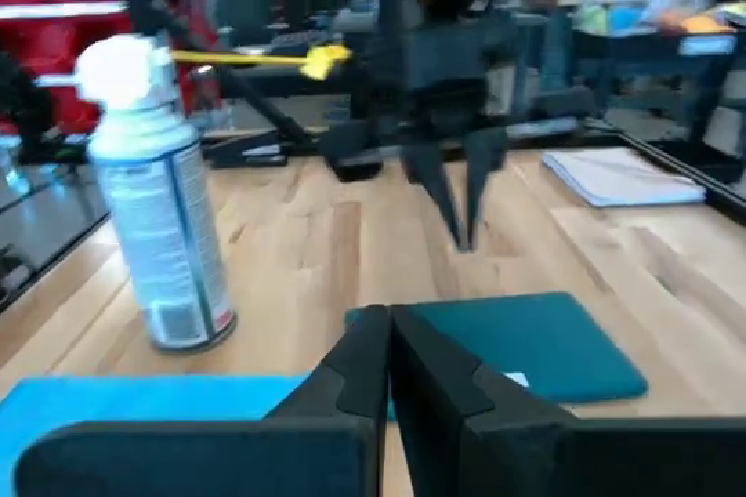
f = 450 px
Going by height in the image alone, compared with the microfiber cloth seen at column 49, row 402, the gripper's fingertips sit higher.
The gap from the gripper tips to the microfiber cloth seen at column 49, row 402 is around 0.304 metres.
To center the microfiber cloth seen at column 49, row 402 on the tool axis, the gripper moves 0.218 metres left and 0.149 metres down.
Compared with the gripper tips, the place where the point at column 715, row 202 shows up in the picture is higher.
